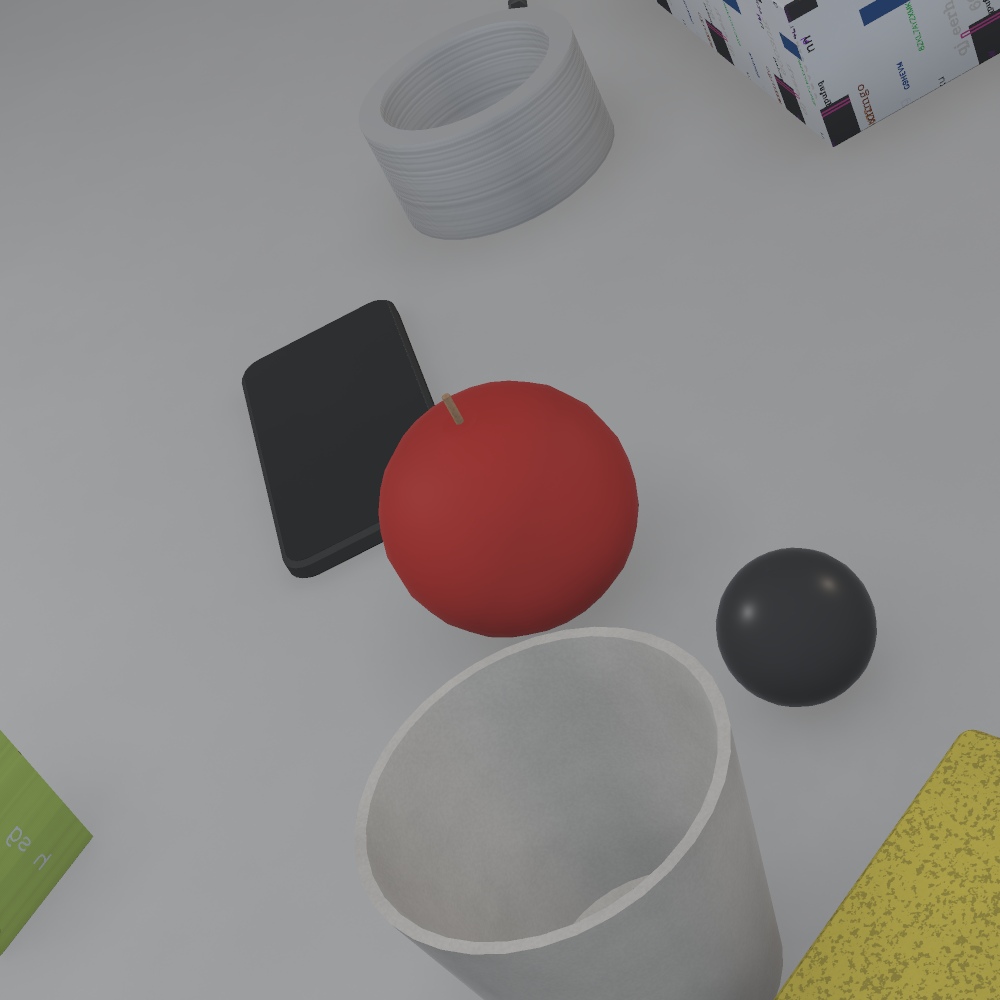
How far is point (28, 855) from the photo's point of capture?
0.58m

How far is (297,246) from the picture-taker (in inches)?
32.61

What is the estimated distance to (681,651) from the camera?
0.43 meters

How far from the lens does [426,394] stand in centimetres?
68.8

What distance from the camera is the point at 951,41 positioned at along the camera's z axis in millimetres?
702

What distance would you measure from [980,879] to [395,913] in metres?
0.13

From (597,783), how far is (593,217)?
327 mm

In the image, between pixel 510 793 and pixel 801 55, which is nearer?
pixel 510 793

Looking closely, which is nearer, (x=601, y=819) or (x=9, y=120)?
(x=601, y=819)

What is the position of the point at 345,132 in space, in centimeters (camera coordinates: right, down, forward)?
(-7.3, -17.4, 89.2)

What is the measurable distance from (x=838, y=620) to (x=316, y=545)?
0.22m

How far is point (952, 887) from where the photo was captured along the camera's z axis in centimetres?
42.2

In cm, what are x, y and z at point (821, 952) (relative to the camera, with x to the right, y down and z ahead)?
(7.2, 10.2, 42.3)

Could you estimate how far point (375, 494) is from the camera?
0.65 metres

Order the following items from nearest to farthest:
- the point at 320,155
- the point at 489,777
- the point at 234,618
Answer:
the point at 489,777, the point at 234,618, the point at 320,155

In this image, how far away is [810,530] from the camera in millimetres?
564

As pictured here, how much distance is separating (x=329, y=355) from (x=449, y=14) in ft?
0.93
